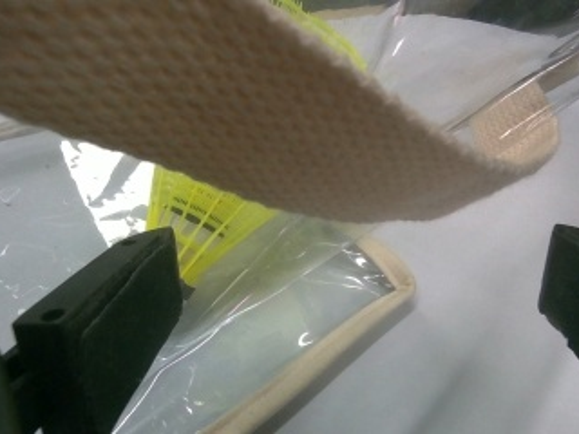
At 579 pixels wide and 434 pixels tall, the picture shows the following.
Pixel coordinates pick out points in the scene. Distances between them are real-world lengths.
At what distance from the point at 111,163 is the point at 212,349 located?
0.470 ft

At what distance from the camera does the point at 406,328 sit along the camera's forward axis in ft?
0.56

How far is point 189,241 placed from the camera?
157mm

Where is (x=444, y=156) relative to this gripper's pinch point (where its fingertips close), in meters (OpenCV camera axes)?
(0.004, -0.016, -0.057)

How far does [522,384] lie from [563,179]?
0.602ft

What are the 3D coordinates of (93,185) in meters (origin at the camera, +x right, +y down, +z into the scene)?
(-0.109, -0.018, 0.228)

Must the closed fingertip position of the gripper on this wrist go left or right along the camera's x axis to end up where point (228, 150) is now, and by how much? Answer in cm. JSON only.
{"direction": "left", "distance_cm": 2.6}

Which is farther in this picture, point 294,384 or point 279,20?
point 294,384

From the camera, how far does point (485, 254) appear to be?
209 mm

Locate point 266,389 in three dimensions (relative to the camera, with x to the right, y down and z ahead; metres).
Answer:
(-0.008, 0.060, 0.138)

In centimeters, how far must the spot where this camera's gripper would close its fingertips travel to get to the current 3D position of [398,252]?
10.2

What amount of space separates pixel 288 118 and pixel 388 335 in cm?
14.2

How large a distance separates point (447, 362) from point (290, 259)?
83 mm

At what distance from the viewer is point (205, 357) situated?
154mm

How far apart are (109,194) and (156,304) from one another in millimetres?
161

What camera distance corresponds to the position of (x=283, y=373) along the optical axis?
0.14 meters

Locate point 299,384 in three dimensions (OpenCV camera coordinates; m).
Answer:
(0.004, 0.060, 0.140)

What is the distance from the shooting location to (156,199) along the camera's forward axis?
160mm

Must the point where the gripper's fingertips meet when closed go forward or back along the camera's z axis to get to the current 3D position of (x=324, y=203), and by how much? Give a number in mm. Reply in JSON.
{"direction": "back", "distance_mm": 51}

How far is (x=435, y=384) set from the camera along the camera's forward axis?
0.15 meters

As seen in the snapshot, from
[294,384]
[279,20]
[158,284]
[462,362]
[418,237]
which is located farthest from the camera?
[418,237]

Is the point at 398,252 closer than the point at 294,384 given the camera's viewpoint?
No

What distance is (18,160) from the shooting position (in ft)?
0.79

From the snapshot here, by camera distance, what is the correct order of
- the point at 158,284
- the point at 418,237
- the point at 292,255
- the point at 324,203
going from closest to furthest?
the point at 324,203 → the point at 158,284 → the point at 292,255 → the point at 418,237

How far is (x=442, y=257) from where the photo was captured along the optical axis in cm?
20.5

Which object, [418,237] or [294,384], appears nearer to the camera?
[294,384]

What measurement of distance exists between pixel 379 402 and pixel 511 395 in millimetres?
56
